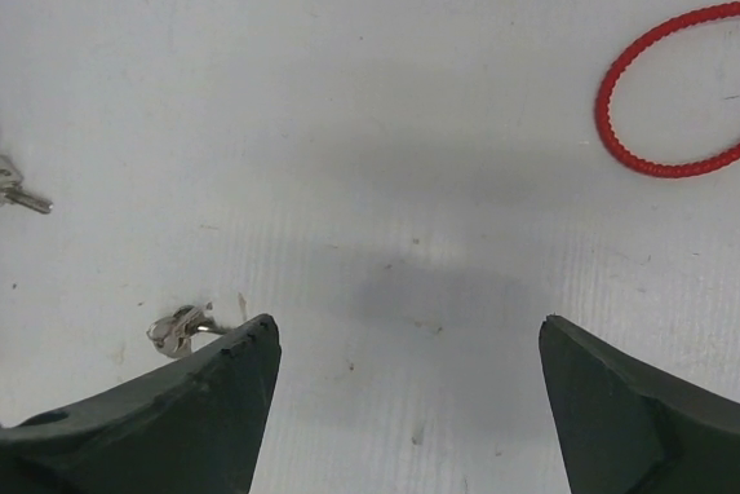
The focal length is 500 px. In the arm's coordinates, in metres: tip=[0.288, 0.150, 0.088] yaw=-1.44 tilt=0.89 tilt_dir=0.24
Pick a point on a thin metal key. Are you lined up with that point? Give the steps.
Thin metal key: at (13, 193)
Going straight down, the gripper lands at: (433, 307)
Gap right in the image ≈ -0.203 m
Gap up in the image ≈ 0.053 m
Image right, in the arm's axes = (cos(yaw), sin(yaw)) = (cos(-1.44), sin(-1.44)) = (0.130, -0.991)
Image up, in the arm's axes = (-sin(yaw), cos(yaw)) = (0.991, 0.130)
Move = gap right · image right + gap up · image up = -0.203 · (0.130, -0.991) + 0.053 · (0.991, 0.130) = (0.026, 0.208) m
New position = tip + move = (0.288, 0.150) + (0.026, 0.208) = (0.314, 0.358) m
Distance to move = √(0.026² + 0.208²) = 0.210 m
Lined up (within 0.02 m)? 0.210 ≥ 0.02, so no
